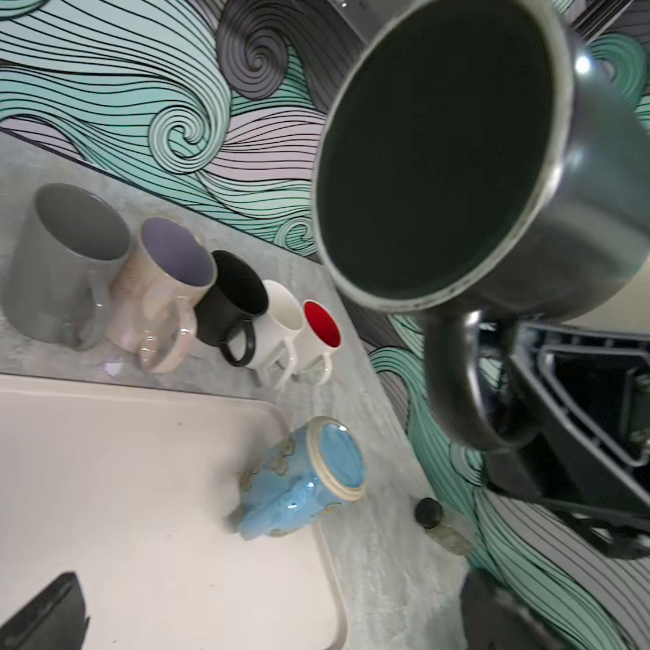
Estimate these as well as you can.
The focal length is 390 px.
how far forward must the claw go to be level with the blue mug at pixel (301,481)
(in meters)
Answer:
0.215 m
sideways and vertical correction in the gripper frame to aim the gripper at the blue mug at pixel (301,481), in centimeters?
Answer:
Right 2.7 cm, down 17.1 cm
